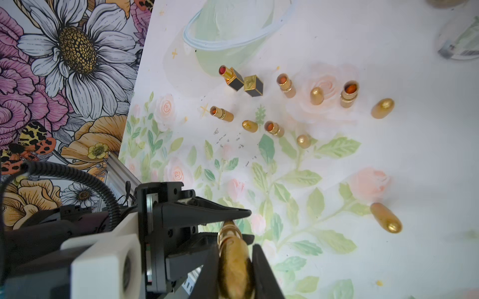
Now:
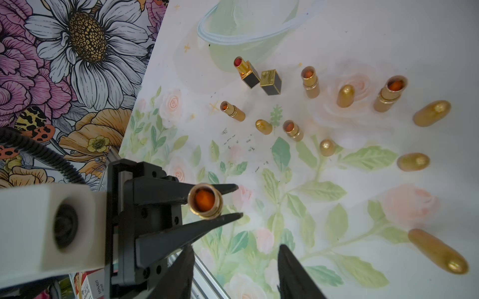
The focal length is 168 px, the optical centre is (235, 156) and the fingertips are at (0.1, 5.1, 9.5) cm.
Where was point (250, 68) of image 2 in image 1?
[234, 74]
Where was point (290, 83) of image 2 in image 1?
[270, 86]
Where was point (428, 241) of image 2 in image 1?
[380, 211]
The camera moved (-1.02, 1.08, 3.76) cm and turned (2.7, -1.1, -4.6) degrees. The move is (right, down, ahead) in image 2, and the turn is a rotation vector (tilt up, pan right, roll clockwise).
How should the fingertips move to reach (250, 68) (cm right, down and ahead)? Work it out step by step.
Same point in image 1: (234, 74)
Lens distortion: small
With the camera's turn undone = (234, 74) rotated by (-2.7, 1.1, 4.6) degrees = (243, 84)
Shift in y = 84 - 68 = 16 px
Pixels from centre = 84 - 156 = -72 px
Depth = (focal length * move down - pixels from centre * move ahead) / shift = (168 * 1.08 - (-72) * 3.76) / 16 = (181.44 - (-270.72)) / 16 = 452.16 / 16 = 28.3 cm
Right of the camera: about 2.6 cm
Down from the camera: about -13.8 cm
Offset = (right, down, depth) - fingertips = (2.6, -13.8, 28.3) - (0.1, 5.1, 9.5) = (2.5, -18.9, 18.8) cm
If I closed now, would that point be between the fingertips? no
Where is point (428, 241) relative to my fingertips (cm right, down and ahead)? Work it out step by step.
Same point in image 1: (380, 211)
Lens distortion: small
With the camera's turn undone = (380, 211) rotated by (-2.7, 1.1, 4.6) degrees = (383, 233)
Shift in x = 383 - 428 = -45 px
Pixels from centre = 383 - 235 = 148 px
Depth = (focal length * move right - pixels from centre * move ahead) / shift = (168 * (-1.02) - 148 * 3.76) / (-45) = (-171.36 - 556.48) / (-45) = -727.84 / (-45) = 16.2 cm
Right of the camera: about 18.8 cm
Down from the camera: about 7.7 cm
Offset = (right, down, depth) - fingertips = (18.8, 7.7, 16.2) - (0.1, 5.1, 9.5) = (18.7, 2.6, 6.7) cm
If I closed now, would that point be between the fingertips? no
